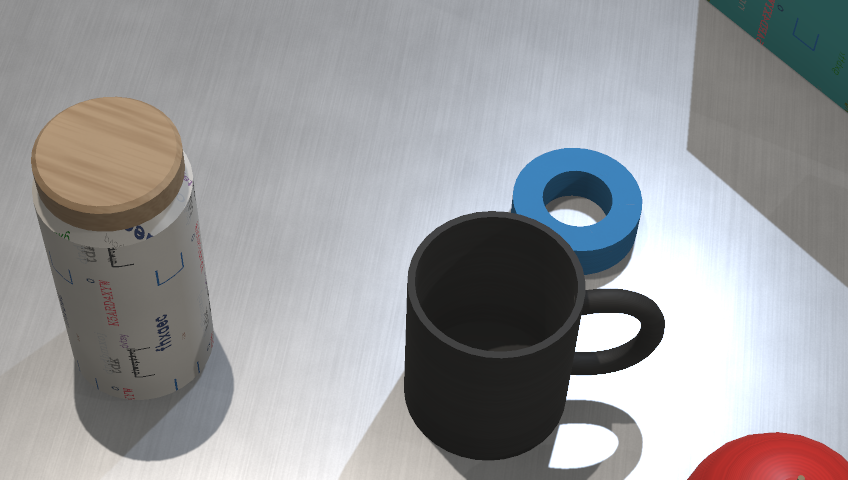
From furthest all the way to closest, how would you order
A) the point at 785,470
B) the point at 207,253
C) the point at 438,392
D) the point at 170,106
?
1. the point at 170,106
2. the point at 207,253
3. the point at 438,392
4. the point at 785,470

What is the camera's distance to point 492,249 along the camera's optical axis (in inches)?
28.36

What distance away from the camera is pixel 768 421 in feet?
2.44

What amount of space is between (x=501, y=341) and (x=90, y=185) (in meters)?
0.21

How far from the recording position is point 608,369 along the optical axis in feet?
2.40

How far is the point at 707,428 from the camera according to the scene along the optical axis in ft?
2.43

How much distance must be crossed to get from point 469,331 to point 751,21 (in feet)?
0.77

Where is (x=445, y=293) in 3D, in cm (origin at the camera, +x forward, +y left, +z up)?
(73.7, -0.9, -2.3)

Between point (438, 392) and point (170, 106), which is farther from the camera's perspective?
point (170, 106)

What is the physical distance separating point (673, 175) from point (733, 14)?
108 millimetres

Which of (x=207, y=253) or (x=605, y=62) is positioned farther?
(x=605, y=62)

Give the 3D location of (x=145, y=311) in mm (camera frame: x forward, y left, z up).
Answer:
(682, 110, -28)

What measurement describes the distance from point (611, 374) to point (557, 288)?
0.199 feet

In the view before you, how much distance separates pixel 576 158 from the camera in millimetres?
801

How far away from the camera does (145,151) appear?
646mm

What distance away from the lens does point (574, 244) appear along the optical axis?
2.533 feet

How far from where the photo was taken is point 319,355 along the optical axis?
2.483ft
